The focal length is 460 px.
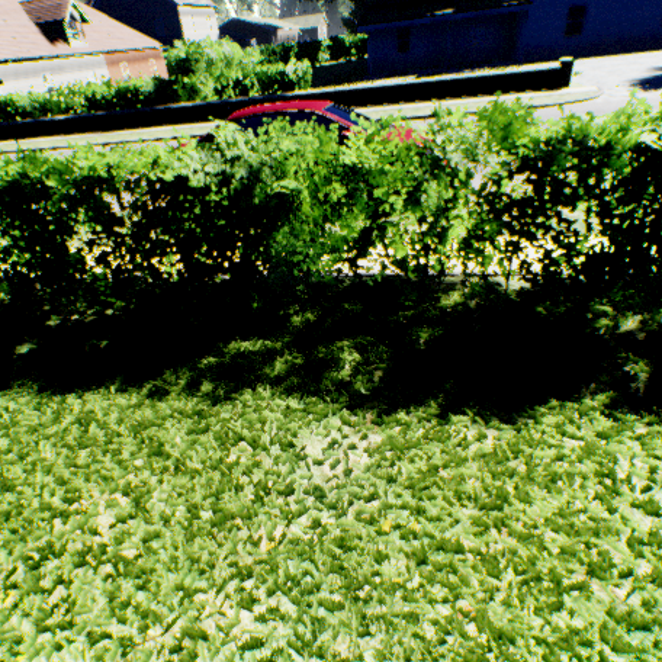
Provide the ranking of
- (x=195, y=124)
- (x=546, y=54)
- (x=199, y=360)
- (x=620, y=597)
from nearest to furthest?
1. (x=620, y=597)
2. (x=199, y=360)
3. (x=195, y=124)
4. (x=546, y=54)

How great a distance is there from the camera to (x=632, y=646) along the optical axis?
2194 millimetres

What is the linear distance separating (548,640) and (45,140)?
24967mm

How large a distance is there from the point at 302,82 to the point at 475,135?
718 inches

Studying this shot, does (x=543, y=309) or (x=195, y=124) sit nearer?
(x=543, y=309)

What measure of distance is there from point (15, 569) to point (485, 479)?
302 centimetres

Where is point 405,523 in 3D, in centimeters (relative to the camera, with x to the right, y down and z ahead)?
(45, 118, 279)

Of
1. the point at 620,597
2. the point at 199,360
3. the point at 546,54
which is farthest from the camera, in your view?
the point at 546,54

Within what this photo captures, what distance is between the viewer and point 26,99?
70.4 ft

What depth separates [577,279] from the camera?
171 inches

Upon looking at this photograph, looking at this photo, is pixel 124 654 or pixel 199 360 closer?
pixel 124 654

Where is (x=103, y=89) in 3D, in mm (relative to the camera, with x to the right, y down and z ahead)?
(-10135, -10644, 20707)

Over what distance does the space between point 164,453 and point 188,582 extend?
3.55 ft

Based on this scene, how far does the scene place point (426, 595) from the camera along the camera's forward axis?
7.94ft

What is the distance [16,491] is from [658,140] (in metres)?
5.54

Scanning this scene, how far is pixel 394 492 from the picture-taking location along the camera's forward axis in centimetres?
303

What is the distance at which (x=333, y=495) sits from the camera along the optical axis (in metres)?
3.05

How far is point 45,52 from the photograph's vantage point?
3156 cm

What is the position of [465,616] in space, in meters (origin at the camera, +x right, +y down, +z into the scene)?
(0.68, 1.46, 2.33)

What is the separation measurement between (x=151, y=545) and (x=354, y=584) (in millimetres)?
1263

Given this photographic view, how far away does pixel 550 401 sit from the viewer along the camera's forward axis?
3.68 metres

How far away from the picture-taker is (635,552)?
8.34ft

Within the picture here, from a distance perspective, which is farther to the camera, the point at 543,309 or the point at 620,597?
the point at 543,309
